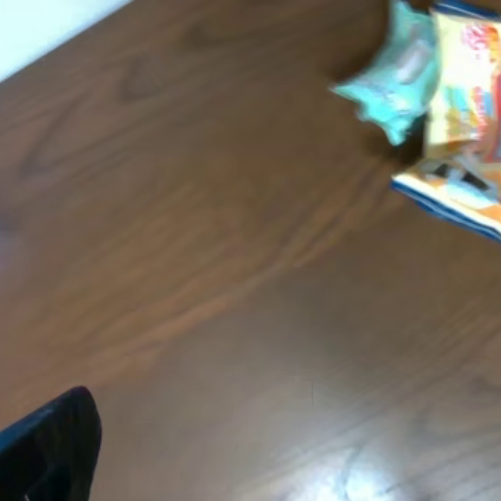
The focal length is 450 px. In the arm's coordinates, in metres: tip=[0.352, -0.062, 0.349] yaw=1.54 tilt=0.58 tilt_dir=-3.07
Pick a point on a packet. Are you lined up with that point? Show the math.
Packet: at (393, 88)
Spot straight below the gripper: (336, 338)
Error right in the image ≈ 0.053 m
Error up in the image ≈ 0.229 m
Image right, in the arm's axes = (cos(yaw), sin(yaw)) = (cos(1.54), sin(1.54)) = (0.031, 1.000)
Image up, in the arm's axes = (-sin(yaw), cos(yaw)) = (-1.000, 0.031)
Move = error right * image right + error up * image up = 0.053 * (0.031, 1.000) + 0.229 * (-1.000, 0.031) = (-0.227, 0.060) m
Target = tip + move = (0.352, -0.062) + (-0.227, 0.060) = (0.125, -0.002) m
Length of the move = sqrt((-0.227)^2 + 0.060^2) = 0.235 m
Lined up (within 0.02 m)? 0.235 >= 0.02, so no
